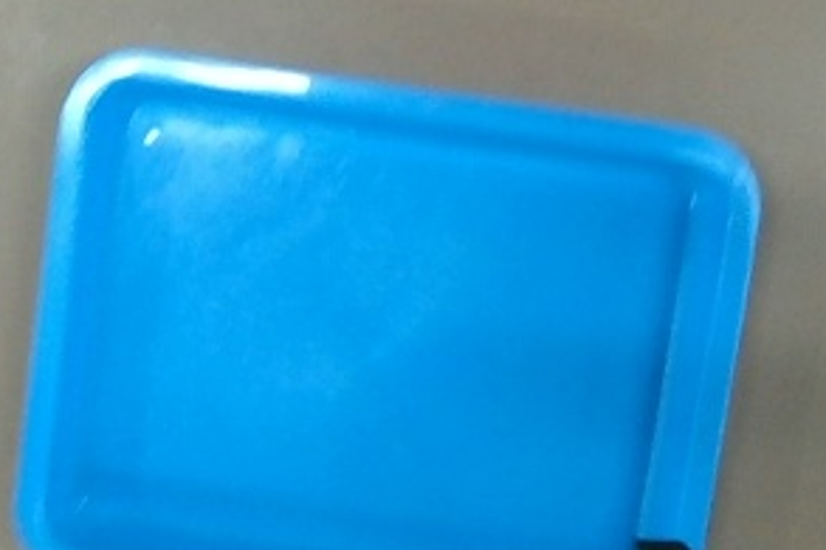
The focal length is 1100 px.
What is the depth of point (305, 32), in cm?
54.5
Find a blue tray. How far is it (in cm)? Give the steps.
Location: (396, 345)
Edges: (38, 306), (726, 413)
Apparent span = √((726 − 38)² + (413 − 306)²) = 696 px
Actual span ≈ 33.6 cm
Depth = focal length × actual span / apparent span = 1100 × 33.6 / 696 = 53.1 cm
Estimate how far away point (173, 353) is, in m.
0.557
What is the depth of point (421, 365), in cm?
55.2
